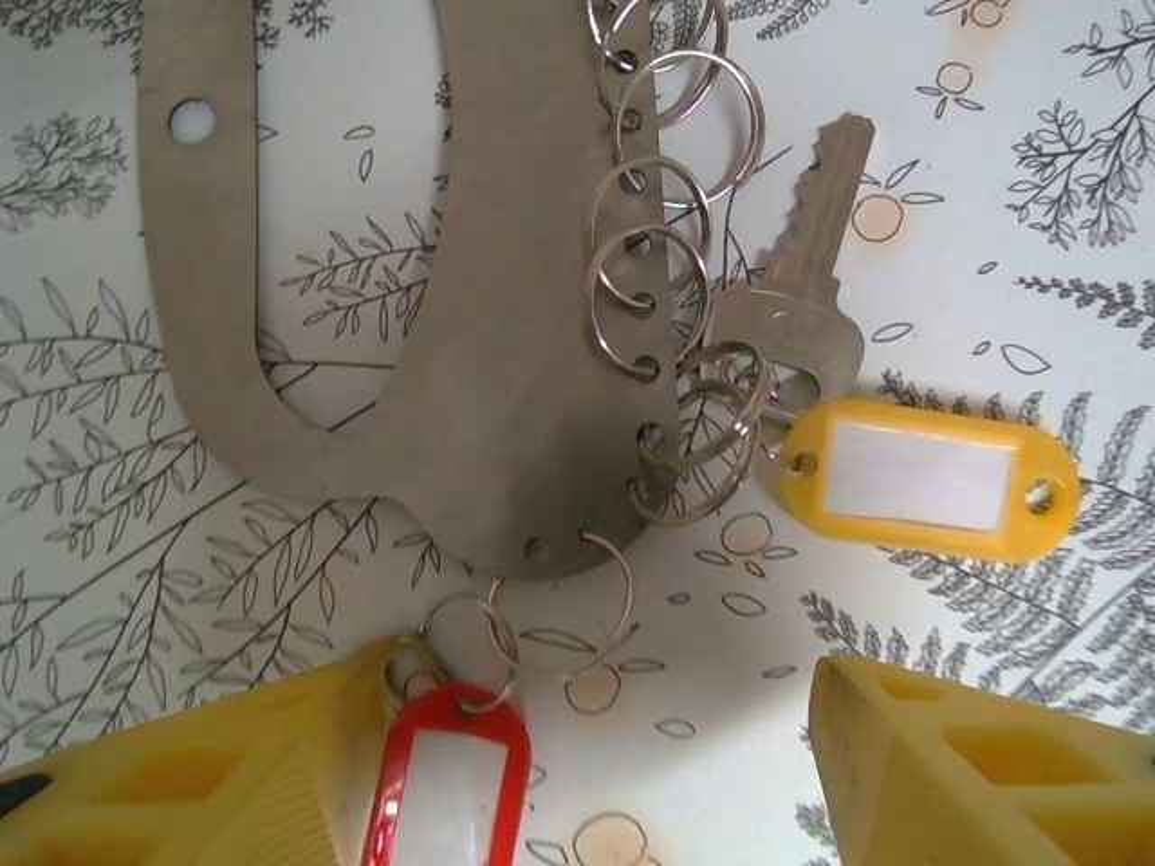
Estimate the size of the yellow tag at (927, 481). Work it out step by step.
True size ≈ 4.7 cm
Endpoints: (786, 460), (1078, 504)
Size in the image = √((1078 − 786)² + (504 − 460)²) = 295 px
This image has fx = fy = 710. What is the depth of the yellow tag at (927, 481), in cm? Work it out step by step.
Depth = focal length × true size ÷ size in the image = 710 × 4.7 ÷ 295 = 11.3 cm
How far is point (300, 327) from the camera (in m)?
0.113
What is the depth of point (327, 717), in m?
0.077
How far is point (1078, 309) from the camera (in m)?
0.115
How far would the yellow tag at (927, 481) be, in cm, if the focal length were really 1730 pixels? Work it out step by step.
Depth = focal length × true size ÷ size in the image = 1730 × 4.7 ÷ 295 = 27.6 cm
